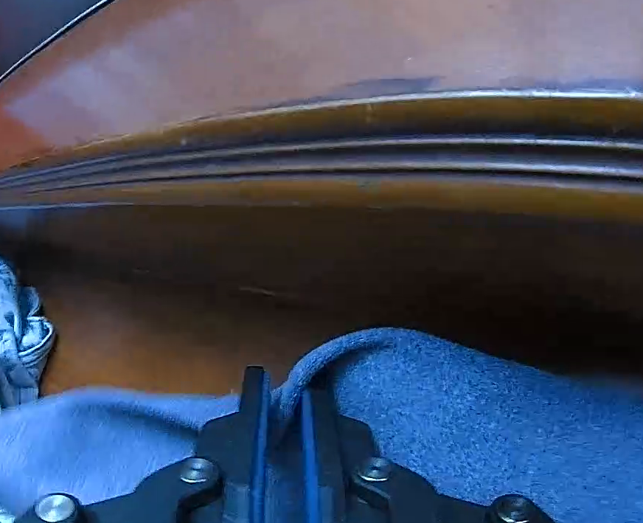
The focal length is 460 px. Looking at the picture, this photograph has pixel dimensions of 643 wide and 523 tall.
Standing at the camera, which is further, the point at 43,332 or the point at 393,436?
the point at 43,332

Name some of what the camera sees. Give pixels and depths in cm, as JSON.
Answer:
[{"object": "blue cloth", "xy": [570, 456], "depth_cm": 8.3}]

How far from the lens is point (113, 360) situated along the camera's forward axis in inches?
8.54

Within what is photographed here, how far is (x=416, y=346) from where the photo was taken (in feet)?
0.348

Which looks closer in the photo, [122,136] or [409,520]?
[409,520]

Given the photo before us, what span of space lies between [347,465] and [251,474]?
0.059 ft

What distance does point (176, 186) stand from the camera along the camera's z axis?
0.109m

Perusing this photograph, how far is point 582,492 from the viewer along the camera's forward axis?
7.9 cm

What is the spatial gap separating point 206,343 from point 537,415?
0.141 meters

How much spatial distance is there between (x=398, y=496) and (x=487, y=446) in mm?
33

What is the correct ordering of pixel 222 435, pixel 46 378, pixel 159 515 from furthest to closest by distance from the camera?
pixel 46 378
pixel 222 435
pixel 159 515

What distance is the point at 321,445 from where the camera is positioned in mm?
84

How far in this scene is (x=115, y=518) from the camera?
0.060 m

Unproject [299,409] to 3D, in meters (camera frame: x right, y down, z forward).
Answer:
(-0.005, 0.035, 0.104)

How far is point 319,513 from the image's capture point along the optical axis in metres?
0.068

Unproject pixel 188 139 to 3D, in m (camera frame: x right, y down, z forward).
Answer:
(-0.032, -0.030, 0.104)

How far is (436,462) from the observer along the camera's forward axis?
0.093 metres

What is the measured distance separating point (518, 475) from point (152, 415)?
0.100 meters
